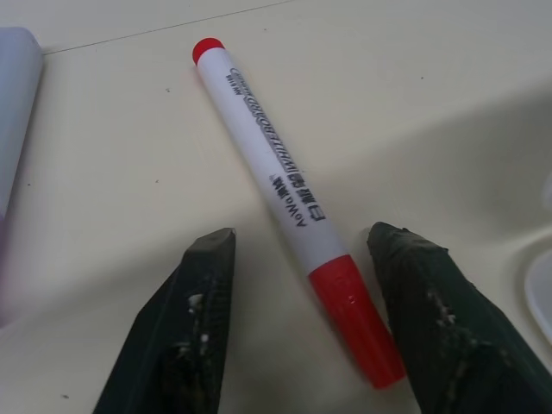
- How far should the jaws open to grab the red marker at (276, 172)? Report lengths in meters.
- Probably around 0.013 meters.
